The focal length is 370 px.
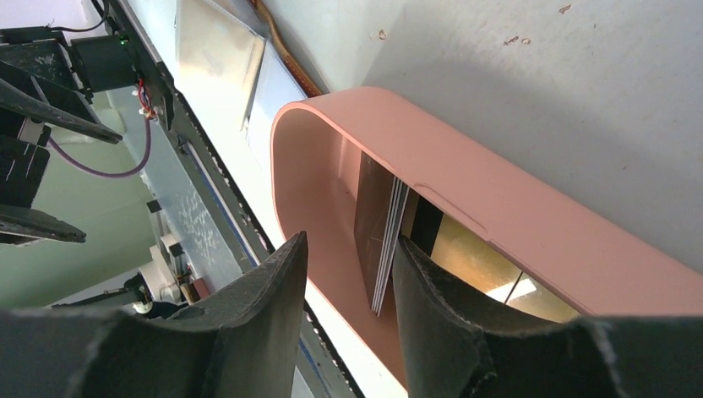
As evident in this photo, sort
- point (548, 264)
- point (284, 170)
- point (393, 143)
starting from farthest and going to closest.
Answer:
point (284, 170), point (393, 143), point (548, 264)

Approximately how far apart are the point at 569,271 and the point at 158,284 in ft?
3.737

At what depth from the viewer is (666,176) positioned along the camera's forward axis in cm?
9.3

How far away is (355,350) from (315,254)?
0.139 meters

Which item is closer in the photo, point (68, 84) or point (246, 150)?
point (246, 150)

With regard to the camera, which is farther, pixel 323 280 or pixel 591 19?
pixel 323 280

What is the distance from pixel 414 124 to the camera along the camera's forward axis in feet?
0.431

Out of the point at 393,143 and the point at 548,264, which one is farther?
the point at 393,143

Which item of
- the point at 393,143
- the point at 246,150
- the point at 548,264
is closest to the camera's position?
the point at 548,264

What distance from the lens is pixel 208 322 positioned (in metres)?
0.065

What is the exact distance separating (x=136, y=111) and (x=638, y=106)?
743mm

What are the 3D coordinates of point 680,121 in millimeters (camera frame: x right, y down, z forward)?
(80, -19, 87)

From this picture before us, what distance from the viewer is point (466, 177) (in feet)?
0.364

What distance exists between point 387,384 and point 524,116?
8.97 inches

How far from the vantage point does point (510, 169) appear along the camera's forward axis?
119 mm

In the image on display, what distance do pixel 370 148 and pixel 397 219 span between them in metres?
0.051

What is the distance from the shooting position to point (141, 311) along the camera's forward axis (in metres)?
1.029

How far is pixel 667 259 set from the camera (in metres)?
0.098

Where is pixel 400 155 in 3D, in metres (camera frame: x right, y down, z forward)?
(0.015, -0.014, 0.115)

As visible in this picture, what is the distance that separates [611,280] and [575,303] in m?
0.014

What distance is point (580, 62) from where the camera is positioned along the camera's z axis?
0.099 meters

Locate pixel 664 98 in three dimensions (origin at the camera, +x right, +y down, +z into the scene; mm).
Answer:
(77, -25, 88)

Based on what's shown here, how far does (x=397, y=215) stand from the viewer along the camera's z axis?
0.157m
